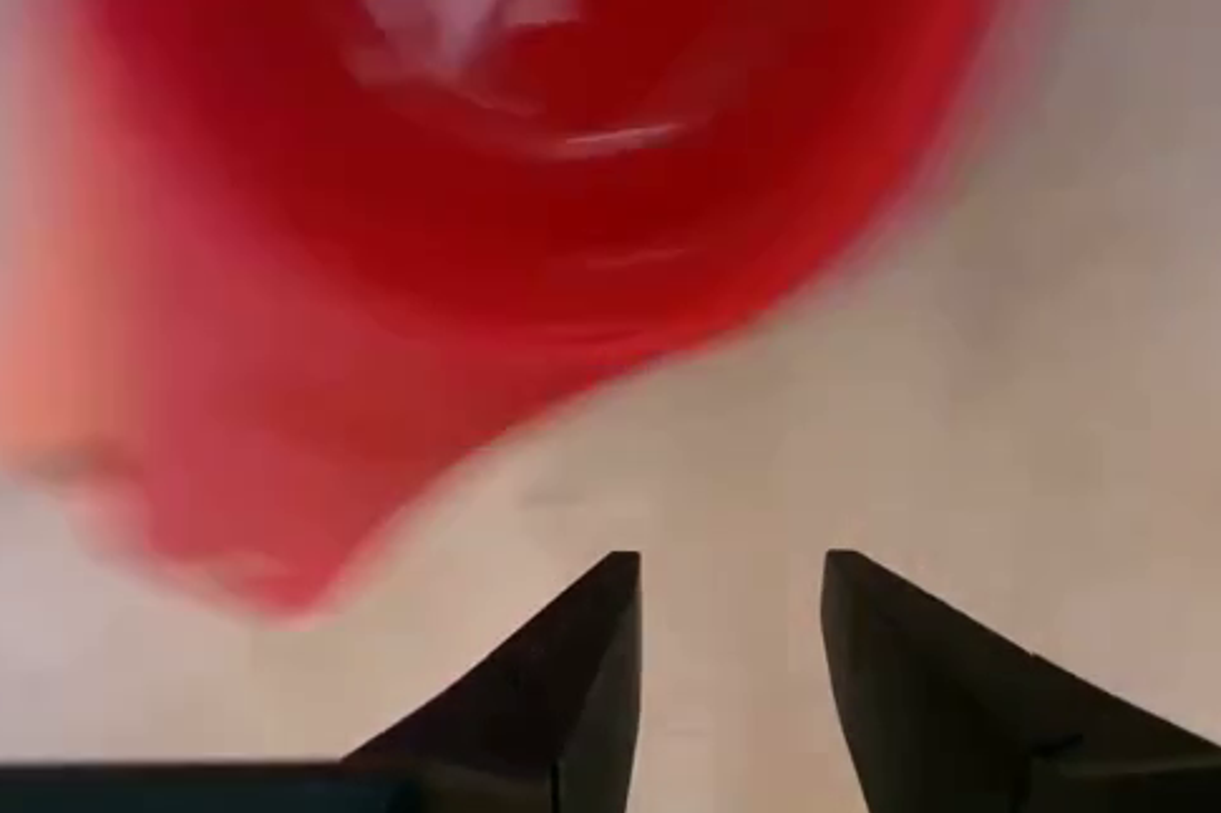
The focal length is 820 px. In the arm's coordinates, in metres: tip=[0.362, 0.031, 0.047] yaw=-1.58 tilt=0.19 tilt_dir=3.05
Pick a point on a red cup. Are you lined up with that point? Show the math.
Red cup: pixel (492, 187)
Where the gripper would land: (733, 413)
Offset right in the picture ≈ -0.040 m
Offset up in the picture ≈ 0.042 m
Picture right, in the arm's axes = (cos(yaw), sin(yaw)) = (cos(-1.58), sin(-1.58)) = (-0.009, -1.000)
Picture up, in the arm's axes = (-sin(yaw), cos(yaw)) = (1.000, -0.009)
Move = offset right · picture right + offset up · picture up = -0.040 · (-0.009, -1.000) + 0.042 · (1.000, -0.009) = (0.042, 0.040) m
Goal = tip + move = (0.362, 0.031) + (0.042, 0.040) = (0.404, 0.071) m
Distance to move = √(0.042² + 0.040²) = 0.058 m
Lined up (within 0.02 m)? 0.058 ≥ 0.02, so no
